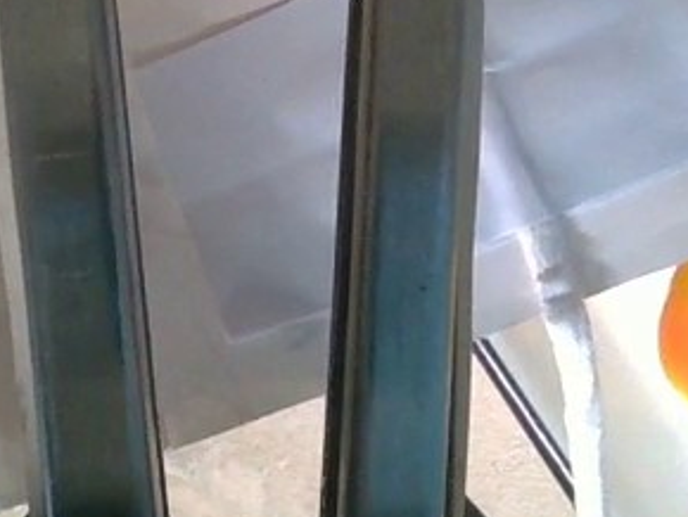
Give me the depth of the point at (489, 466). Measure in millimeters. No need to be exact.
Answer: 222 mm.
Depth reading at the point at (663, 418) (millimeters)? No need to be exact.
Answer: 190 mm.
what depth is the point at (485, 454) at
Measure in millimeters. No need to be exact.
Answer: 221 mm.
